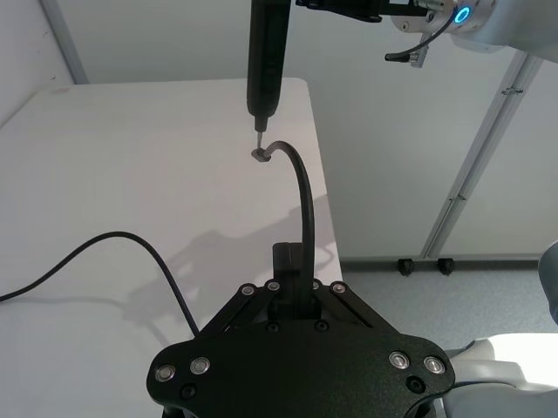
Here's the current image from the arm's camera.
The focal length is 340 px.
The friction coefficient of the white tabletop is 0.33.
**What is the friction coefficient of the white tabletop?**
The white tabletop has a friction coefficient of 0.33.

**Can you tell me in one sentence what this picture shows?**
A black robotic gripper is seen from above a white table, with a black cable running to one side, a dark handheld-looking tool hanging over the tabletop, and part of a white robot arm at the upper right.

**i need the depth for the spot at pixel (495, 88)**
~31.6 inches

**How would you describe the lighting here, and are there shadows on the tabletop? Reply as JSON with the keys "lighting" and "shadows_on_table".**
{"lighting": "bright indoor light", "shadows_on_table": true}

**Guess how far the spot at pixel (18, 206) is from the lens.**
~16.6 inches

**Given the spot at pixel (288, 174) and the spot at pixel (13, 319), return the one closer to the camera.**
The spot at pixel (13, 319)

**In this image, which is closer: the point at (471, 174) or the spot at pixel (180, 114)?**
The spot at pixel (180, 114)

